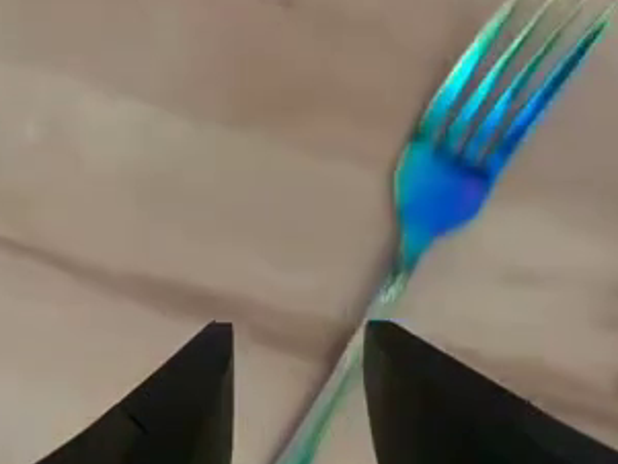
In this image, the depth of pixel (253, 9) is roughly 16 cm.
Pixel (319, 327) lies at a distance from pixel (103, 21) of about 10 cm.
The range from the camera to pixel (545, 212) is 18 cm.
Along the camera's viewing axis, pixel (103, 21) is 16 cm out.
The distance between the lens and pixel (319, 327) is 18 cm.
Pixel (598, 191) appears at a camera distance of 17 cm.
